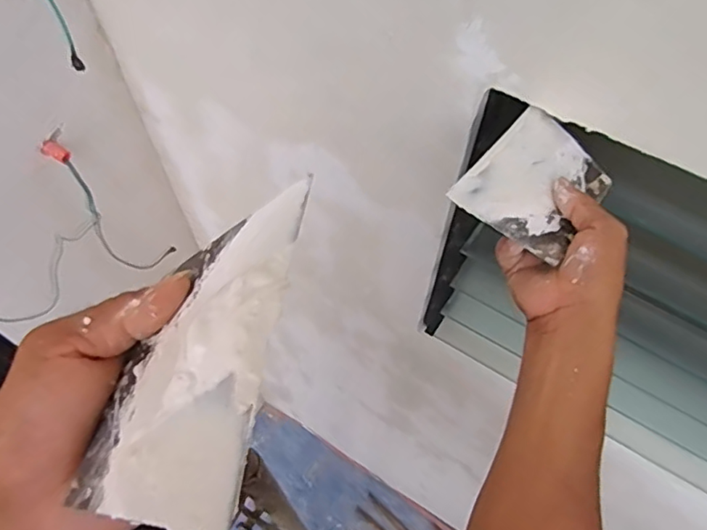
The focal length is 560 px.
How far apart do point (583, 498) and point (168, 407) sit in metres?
0.29

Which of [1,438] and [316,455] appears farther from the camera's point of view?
[316,455]

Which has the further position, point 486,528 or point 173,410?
point 486,528

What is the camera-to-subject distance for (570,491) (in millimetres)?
368

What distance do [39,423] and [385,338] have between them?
909 millimetres

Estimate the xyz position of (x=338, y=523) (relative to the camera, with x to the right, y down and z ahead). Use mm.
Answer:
(-63, 1087, 2373)

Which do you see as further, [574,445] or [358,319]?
[358,319]

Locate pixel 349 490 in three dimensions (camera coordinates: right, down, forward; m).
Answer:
(-0.017, 0.972, 2.435)

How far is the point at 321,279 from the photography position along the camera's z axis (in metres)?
1.06

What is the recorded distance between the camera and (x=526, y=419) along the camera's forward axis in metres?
0.39

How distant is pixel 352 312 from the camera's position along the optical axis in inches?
45.33

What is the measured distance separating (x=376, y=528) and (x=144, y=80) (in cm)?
215.8

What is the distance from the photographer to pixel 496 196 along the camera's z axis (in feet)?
1.40

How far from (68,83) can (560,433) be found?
2.537 ft

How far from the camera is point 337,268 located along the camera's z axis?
1.00 meters

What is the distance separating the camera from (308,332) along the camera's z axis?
1.36 meters

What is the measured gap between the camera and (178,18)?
724 mm

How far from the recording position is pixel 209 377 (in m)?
0.20

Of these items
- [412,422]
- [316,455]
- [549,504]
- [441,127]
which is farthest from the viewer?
[316,455]

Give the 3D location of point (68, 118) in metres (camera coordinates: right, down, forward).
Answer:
(-0.417, -0.214, 0.827)

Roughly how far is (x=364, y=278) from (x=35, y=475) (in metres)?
0.78

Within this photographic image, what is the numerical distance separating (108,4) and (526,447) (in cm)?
76.9

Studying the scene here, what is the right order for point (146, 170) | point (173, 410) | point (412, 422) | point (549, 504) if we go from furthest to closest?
point (412, 422), point (146, 170), point (549, 504), point (173, 410)
